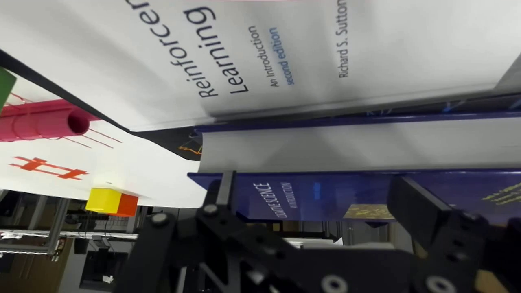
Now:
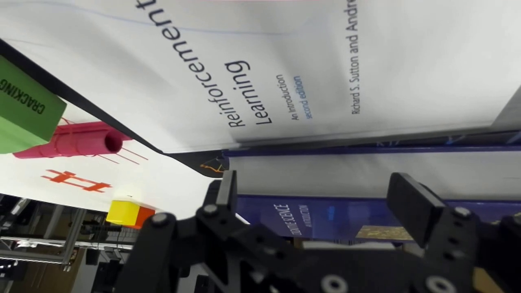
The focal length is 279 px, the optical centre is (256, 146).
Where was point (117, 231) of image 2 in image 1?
[104, 219]
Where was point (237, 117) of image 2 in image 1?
[207, 85]
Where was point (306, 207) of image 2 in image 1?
[289, 185]
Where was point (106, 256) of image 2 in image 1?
[94, 245]
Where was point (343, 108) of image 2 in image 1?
[329, 71]
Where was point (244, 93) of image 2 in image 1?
[212, 53]
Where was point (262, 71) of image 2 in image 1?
[231, 22]
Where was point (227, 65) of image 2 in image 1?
[187, 13]
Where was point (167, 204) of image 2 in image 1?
[149, 190]
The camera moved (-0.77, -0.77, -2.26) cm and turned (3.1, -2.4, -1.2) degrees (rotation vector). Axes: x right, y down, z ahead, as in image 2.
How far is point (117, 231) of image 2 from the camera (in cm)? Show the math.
In image 1: (104, 219)
Lens distortion: small
Corrected for the turn = (104, 219) rotated by (-3.1, 2.4, 1.2) degrees = (115, 231)
Parallax in x = 115 − 117 = -2 px, too small to triangulate
Estimated depth ≈ 327.5 cm
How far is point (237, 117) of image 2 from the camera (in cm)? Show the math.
In image 1: (207, 85)
Lens distortion: small
Corrected for the turn = (207, 85) rotated by (-3.1, 2.4, 1.2) degrees = (221, 100)
Parallax in y = 100 − 117 = -17 px
Pixels from centre = 100 − 146 = -46 px
Depth = (focal length × move down − pixels from centre × move ahead) / parallax = (279 × (-0.77) − (-46) × (-2.26)) / (-17) = (-214.83 − 103.96) / (-17) = -318.79 / (-17) = 18.8 cm
